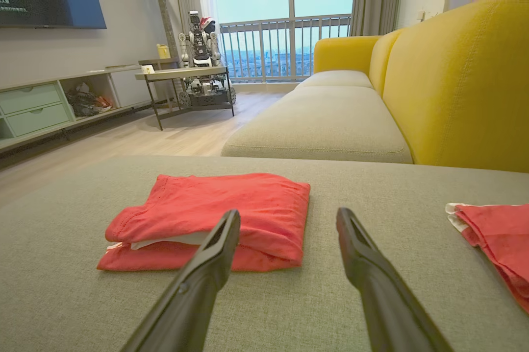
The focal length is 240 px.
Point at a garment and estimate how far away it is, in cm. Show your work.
Location: (184, 208)
Opposite edges: (112, 221), (304, 222)
Size in the image = sqrt((304 - 112)**2 + (222 - 221)**2) = 192 px
Actual size ~ 20.6 cm
Distance from the camera = focal length * actual size / size in the image = 240 * 20.6 / 192 = 25.8 cm
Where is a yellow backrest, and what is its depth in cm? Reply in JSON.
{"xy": [490, 98], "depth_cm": 46.8}
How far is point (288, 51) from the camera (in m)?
3.63
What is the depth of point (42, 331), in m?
0.21
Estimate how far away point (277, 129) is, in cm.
73.6
